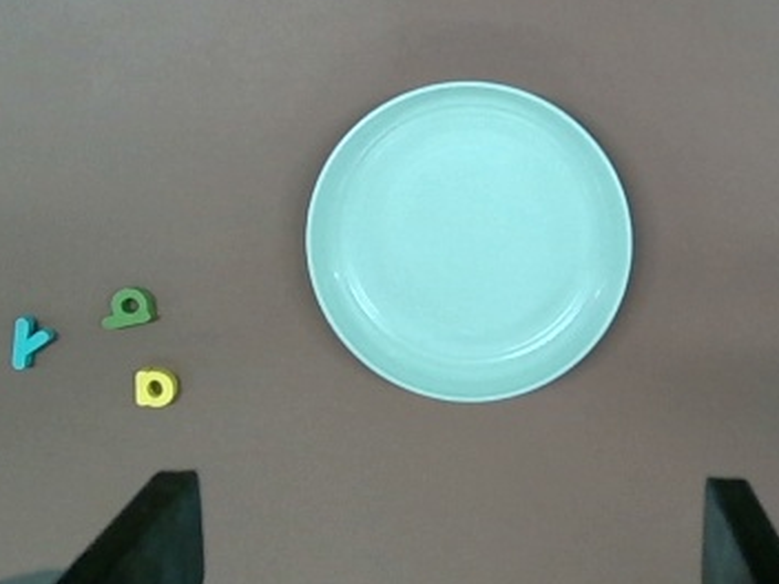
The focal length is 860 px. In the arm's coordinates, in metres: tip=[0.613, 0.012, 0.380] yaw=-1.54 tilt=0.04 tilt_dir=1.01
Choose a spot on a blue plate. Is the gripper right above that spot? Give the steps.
Blue plate: pixel (470, 242)
Going straight down, the gripper lands at: (511, 222)
Gap right in the image ≈ -0.026 m
Gap up in the image ≈ -0.012 m
Image right, in the arm's axes = (cos(yaw), sin(yaw)) = (cos(-1.54), sin(-1.54)) = (0.031, -1.000)
Image up, in the arm's axes = (-sin(yaw), cos(yaw)) = (1.000, 0.031)
Move = gap right × image right + gap up × image up = -0.026 × (0.031, -1.000) + (-0.012) × (1.000, 0.031) = (-0.013, 0.026) m
New position = tip + move = (0.613, 0.012) + (-0.013, 0.026) = (0.600, 0.038) m
Distance to move = √((-0.013)² + 0.026²) = 0.029 m
Lined up (within 0.02 m)? 0.029 ≥ 0.02, so no
